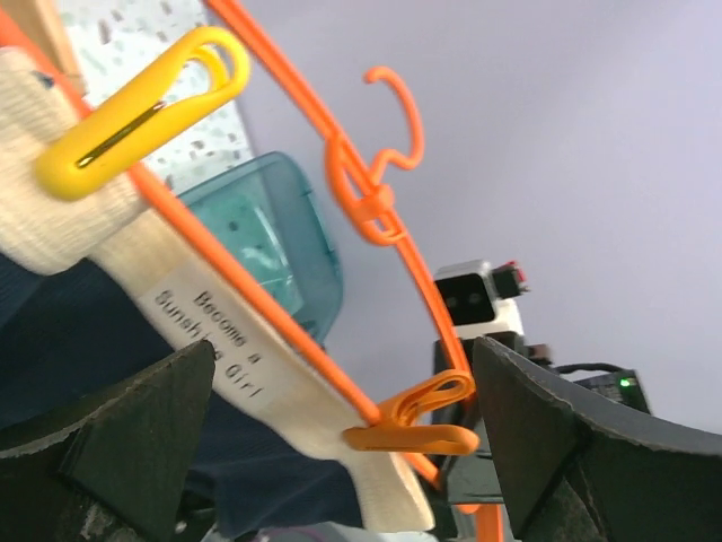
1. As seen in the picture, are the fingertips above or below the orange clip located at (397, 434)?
above
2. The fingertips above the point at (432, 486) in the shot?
yes
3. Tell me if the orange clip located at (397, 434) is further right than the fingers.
yes
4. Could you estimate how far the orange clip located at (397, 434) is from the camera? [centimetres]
16.7
